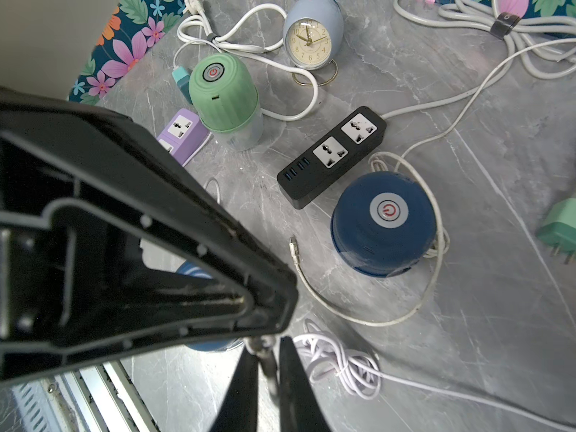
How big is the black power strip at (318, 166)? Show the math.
Real span ≈ 16.1 cm
Endpoints: (284, 195), (379, 116)
Span in pixels = √((379 - 284)² + (195 - 116)²) = 124 px
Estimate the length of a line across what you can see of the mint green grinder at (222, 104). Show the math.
Real span ≈ 8.3 cm
Endpoints: (199, 116), (256, 89)
Span in pixels = √((256 - 199)² + (116 - 89)²) = 63 px
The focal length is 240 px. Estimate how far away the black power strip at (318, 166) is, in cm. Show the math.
Distance = focal length × real span / span in pixels = 240 × 16.1 / 124 = 31.2 cm
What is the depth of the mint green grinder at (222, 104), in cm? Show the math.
Distance = focal length × real span / span in pixels = 240 × 8.3 / 63 = 31.6 cm
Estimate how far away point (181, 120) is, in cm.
40.6
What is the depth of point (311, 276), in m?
0.309
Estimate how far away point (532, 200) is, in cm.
28.2
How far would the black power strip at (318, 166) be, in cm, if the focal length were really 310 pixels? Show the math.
Distance = focal length × real span / span in pixels = 310 × 16.1 / 124 = 40.2 cm
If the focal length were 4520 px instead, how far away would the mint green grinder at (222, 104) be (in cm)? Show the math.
Distance = focal length × real span / span in pixels = 4520 × 8.3 / 63 = 595.5 cm
